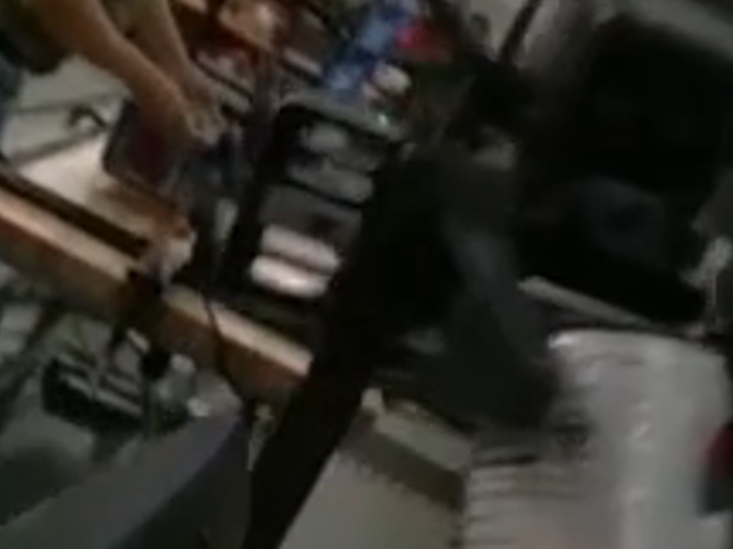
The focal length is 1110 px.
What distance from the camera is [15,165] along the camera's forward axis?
190.8 cm

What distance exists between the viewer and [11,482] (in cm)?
246.7

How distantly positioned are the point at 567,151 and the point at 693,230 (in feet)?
0.140

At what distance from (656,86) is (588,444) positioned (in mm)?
116

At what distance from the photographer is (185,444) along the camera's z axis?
0.327 feet

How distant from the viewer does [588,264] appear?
0.952 feet

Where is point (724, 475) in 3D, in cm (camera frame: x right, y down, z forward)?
(7.4, 4.2, 22.3)

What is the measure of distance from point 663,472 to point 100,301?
156.7cm

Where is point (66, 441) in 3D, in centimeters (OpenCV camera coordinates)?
(-71.0, 40.1, 273.0)

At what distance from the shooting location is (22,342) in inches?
108.14

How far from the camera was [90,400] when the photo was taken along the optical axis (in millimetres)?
2710

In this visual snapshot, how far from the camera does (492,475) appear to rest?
0.752ft

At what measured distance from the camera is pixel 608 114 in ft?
0.964

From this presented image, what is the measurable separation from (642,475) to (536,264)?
9.0cm

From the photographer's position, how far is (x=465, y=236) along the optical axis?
0.255 metres

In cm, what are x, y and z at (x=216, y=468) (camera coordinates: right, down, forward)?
(-1.3, 1.7, 9.7)

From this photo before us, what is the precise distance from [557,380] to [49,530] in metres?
0.150
